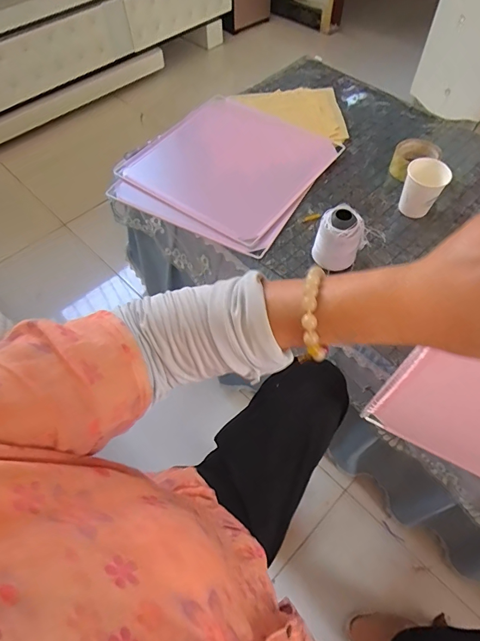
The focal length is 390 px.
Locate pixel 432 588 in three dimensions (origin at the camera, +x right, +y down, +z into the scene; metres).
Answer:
(0.386, 0.537, 0.790)

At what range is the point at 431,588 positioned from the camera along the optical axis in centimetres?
79.0

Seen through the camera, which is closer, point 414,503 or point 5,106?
point 414,503

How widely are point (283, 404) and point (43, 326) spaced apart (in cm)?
36.6

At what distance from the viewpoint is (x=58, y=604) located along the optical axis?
7.10 inches

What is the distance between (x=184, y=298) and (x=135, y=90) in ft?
6.456

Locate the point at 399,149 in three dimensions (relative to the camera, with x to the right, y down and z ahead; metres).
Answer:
(0.327, -0.351, 0.809)

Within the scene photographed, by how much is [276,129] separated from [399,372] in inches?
26.97

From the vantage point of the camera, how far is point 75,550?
0.202 m

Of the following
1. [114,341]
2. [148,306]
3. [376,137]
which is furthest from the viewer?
[376,137]

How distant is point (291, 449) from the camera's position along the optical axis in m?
0.534

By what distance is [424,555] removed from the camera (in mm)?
820

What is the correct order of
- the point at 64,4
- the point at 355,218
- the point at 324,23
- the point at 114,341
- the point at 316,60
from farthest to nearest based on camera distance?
the point at 324,23
the point at 64,4
the point at 316,60
the point at 355,218
the point at 114,341

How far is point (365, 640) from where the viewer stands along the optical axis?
0.704 m

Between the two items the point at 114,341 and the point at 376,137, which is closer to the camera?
the point at 114,341

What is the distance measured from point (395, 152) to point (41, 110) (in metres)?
1.520

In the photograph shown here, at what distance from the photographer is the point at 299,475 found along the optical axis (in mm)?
544

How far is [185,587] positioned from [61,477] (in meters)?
0.094

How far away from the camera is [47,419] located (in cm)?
23.6

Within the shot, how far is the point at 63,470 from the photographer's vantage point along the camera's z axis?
0.227m

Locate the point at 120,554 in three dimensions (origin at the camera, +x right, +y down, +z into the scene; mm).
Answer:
(-65, 126, 213)

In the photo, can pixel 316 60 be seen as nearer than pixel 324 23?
Yes

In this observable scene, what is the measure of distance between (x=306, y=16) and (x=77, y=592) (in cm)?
288.2
